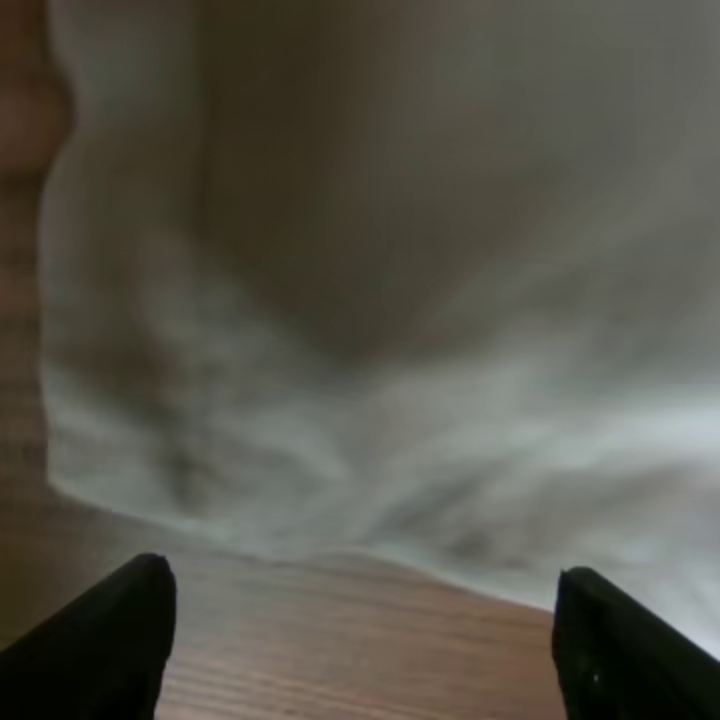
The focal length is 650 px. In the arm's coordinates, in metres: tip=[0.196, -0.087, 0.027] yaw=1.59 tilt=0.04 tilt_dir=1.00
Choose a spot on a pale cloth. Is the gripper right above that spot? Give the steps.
Pale cloth: at (525, 279)
Where the gripper would land: (359, 441)
Gap right in the picture ≈ 0.029 m
Gap up in the picture ≈ 0.034 m
Picture right, in the arm's axes = (cos(yaw), sin(yaw)) = (cos(1.59), sin(1.59)) = (-0.019, 1.000)
Picture up, in the arm's axes = (-sin(yaw), cos(yaw)) = (-1.000, -0.019)
Move = gap right × picture right + gap up × picture up = 0.029 × (-0.019, 1.000) + 0.034 × (-1.000, -0.019) = (-0.035, 0.028) m
Target = tip + move = (0.196, -0.087) + (-0.035, 0.028) = (0.161, -0.059) m
Length of the move = √((-0.035)² + 0.028²) = 0.045 m
Lined up (within 0.02 m)? 0.045 ≥ 0.02, so no
